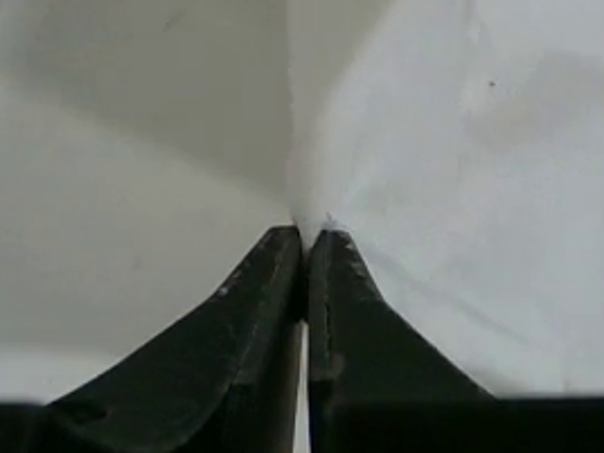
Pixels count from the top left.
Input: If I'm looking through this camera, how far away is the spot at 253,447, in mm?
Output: 85 millimeters
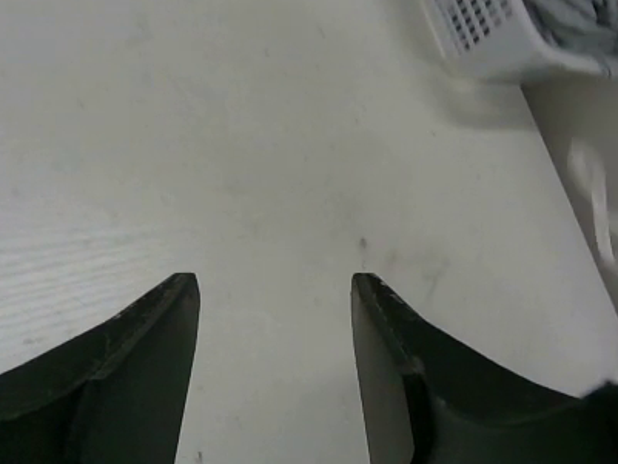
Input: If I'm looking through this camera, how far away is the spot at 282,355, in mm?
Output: 366 millimeters
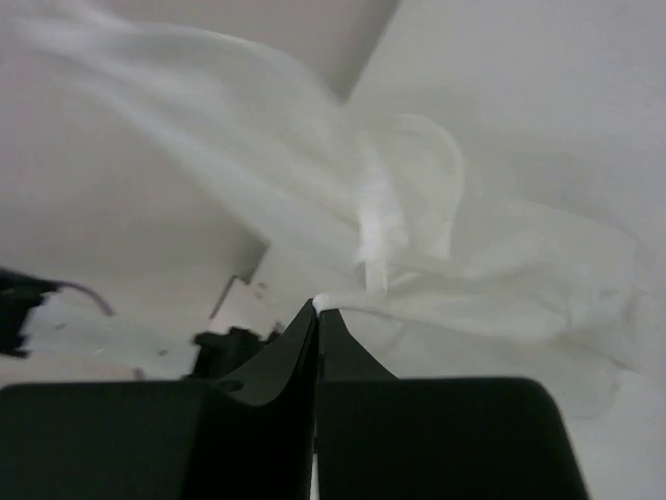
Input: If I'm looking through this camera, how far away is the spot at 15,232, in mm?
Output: 574 millimeters
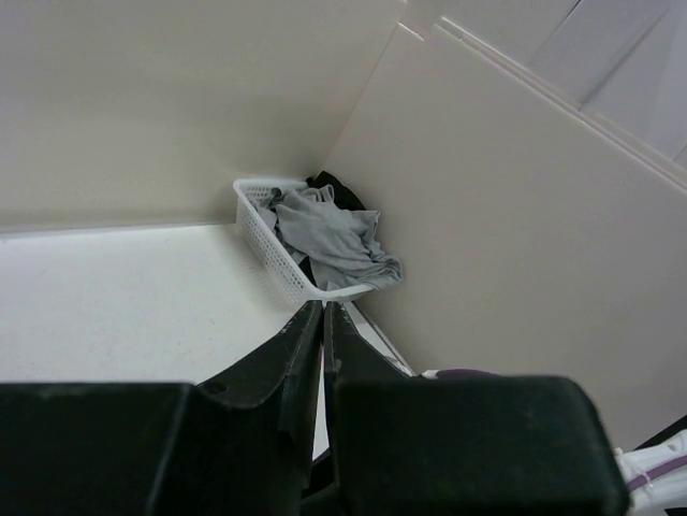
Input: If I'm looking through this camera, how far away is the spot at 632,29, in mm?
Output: 1307 millimeters
